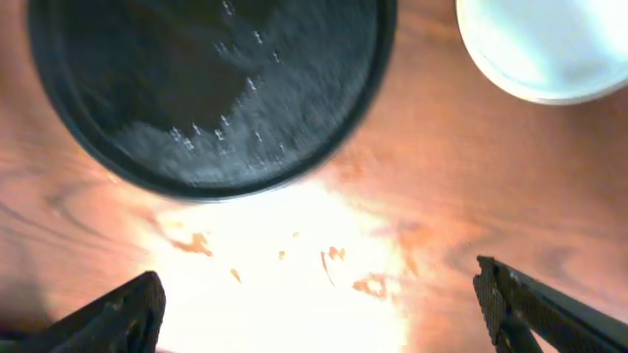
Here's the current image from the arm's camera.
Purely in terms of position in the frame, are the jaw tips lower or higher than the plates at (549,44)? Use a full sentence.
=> In the frame, the jaw tips appear lower than the plates at (549,44).
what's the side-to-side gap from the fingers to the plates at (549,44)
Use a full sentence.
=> With respect to the gripper tips, the lateral displacement of the plates at (549,44) is 22.0 cm to the right.
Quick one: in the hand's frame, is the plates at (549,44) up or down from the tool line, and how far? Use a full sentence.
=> The gripper's vertical error to the plates at (549,44), expressed in its own frame, is 6.0 cm up.
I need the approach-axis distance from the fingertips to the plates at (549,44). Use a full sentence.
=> Measured along the approach axis, the fingertips are short of the plates at (549,44) by 24.7 cm.
